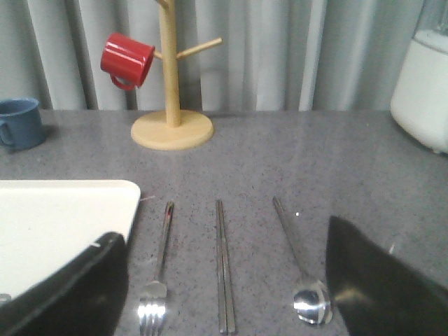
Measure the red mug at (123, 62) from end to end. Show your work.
Real size ~ 7.5 cm
Endpoints: (102, 54), (148, 71)
Size in pixels = sqrt((148 - 102)**2 + (71 - 54)**2) = 49 px
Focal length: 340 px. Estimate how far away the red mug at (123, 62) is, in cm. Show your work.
Distance from the camera = focal length * real size / size in pixels = 340 * 7.5 / 49 = 52.0 cm
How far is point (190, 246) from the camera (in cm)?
39.1
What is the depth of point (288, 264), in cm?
37.3
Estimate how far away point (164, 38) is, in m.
0.55
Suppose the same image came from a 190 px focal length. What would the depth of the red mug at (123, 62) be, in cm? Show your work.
Distance from the camera = focal length * real size / size in pixels = 190 * 7.5 / 49 = 29.1 cm
